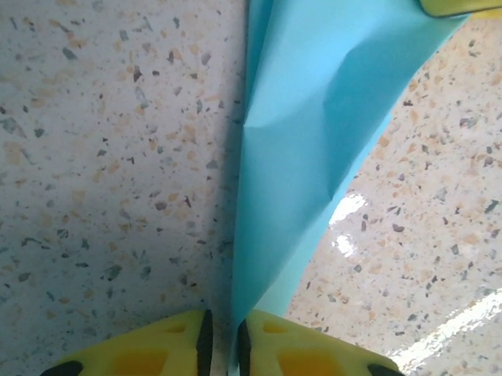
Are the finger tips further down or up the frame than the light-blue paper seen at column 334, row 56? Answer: In the frame, the finger tips appear further down.
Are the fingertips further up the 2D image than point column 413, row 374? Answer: Yes.
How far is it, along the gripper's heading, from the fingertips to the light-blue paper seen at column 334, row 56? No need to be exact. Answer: I'd say 1 inch.
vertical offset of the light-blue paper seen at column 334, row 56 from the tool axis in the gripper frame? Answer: It's 2.6 inches up.
